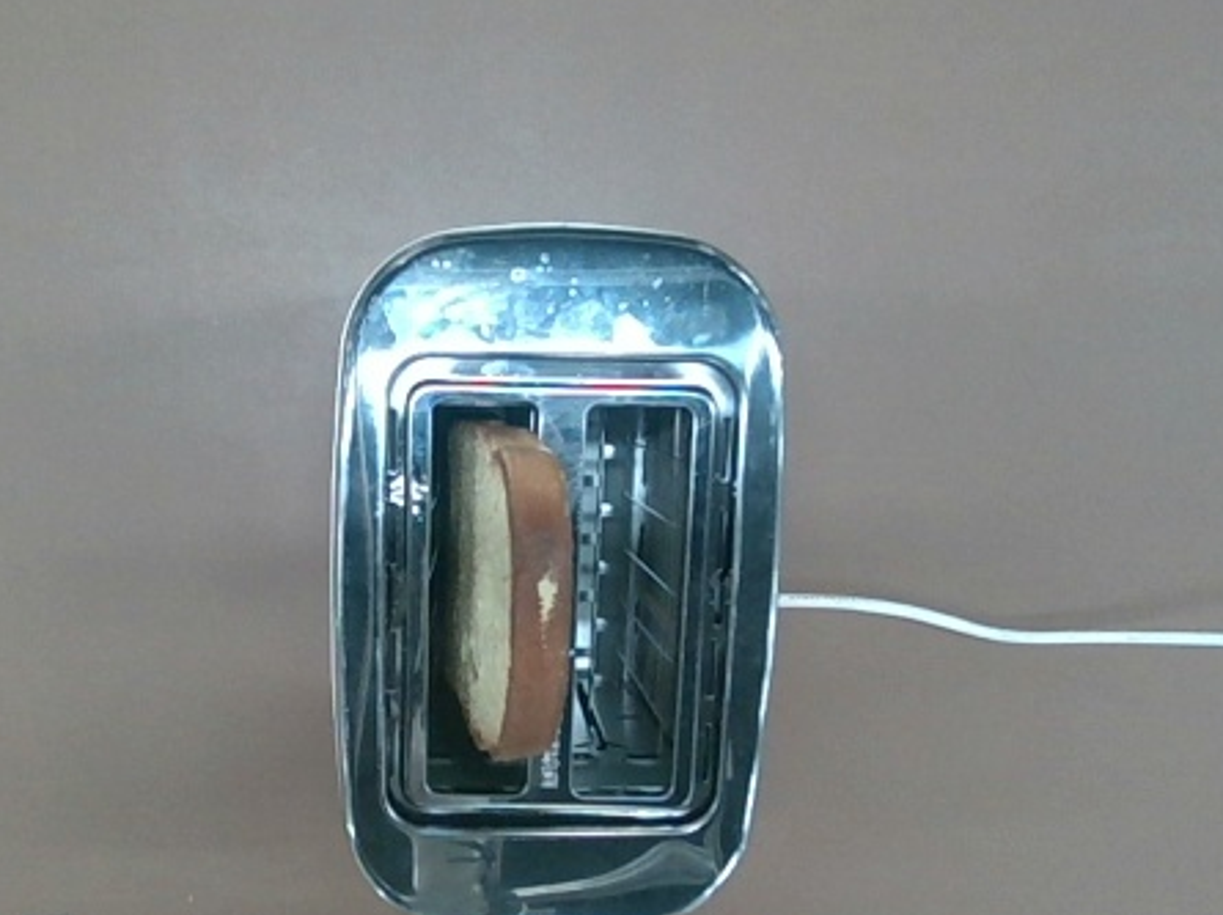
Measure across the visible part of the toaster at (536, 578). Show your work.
Physical size ≈ 15.5 cm
Opposite edges: (334, 574), (776, 583)
Size in the image = √((776 − 334)² + (583 − 574)²) = 442 px
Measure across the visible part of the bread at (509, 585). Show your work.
Physical size ≈ 10.6 cm
Opposite edges: (509, 427), (509, 759)
Size in the image = 759 − 427 = 332 px
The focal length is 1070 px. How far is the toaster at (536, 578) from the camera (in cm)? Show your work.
Depth = focal length × physical size / size in the image = 1070 × 15.5 / 442 = 37.5 cm
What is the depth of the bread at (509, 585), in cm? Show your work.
Depth = focal length × physical size / size in the image = 1070 × 10.6 / 332 = 34.2 cm
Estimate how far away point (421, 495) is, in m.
0.367
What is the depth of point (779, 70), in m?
0.512
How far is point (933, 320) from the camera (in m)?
0.532
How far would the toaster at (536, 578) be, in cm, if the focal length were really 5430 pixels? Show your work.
Depth = focal length × physical size / size in the image = 5430 × 15.5 / 442 = 190.4 cm
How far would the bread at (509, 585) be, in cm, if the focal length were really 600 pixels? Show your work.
Depth = focal length × physical size / size in the image = 600 × 10.6 / 332 = 19.2 cm
